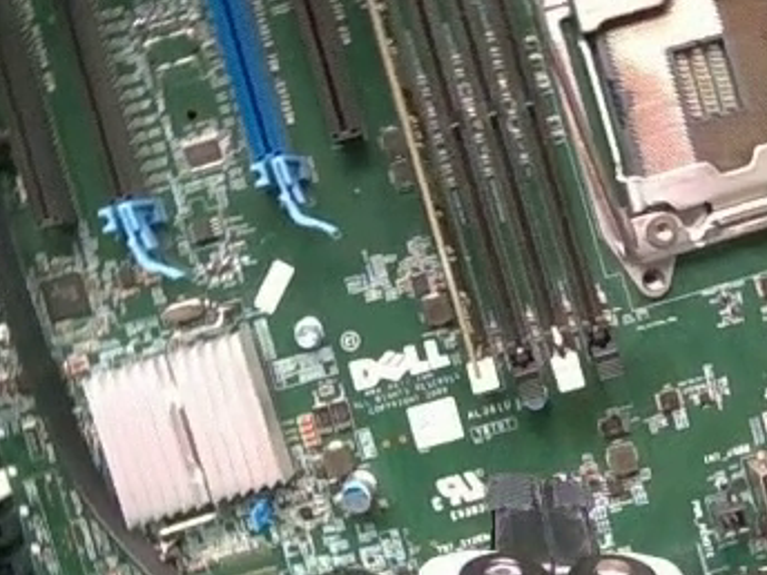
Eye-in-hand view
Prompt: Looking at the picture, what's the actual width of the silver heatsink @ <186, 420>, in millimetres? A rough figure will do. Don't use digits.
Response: Forty-five millimetres

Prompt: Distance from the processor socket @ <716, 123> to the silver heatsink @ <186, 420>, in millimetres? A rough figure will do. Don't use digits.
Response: One hundred sixty millimetres

